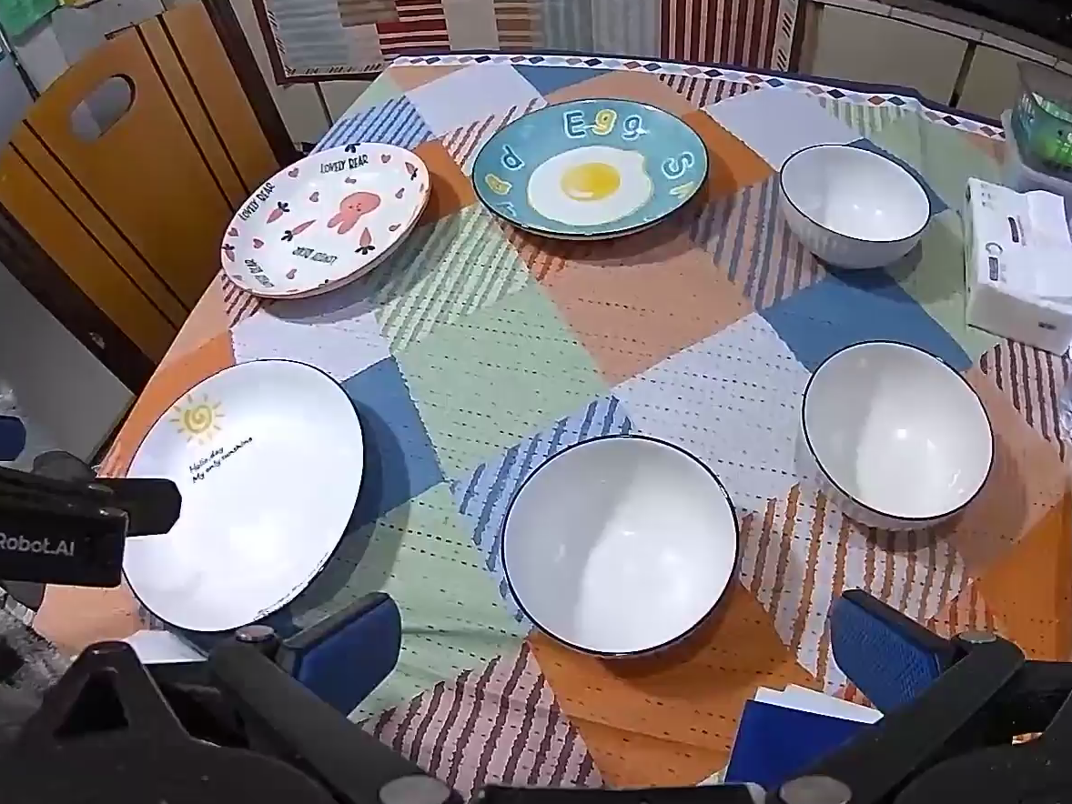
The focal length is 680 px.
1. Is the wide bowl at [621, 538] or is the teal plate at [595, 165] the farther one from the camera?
The farther one is the teal plate.
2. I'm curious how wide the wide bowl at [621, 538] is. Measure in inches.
It's about 5 in across.
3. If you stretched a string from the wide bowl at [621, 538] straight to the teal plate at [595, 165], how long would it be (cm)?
That's roughly 35 cm.
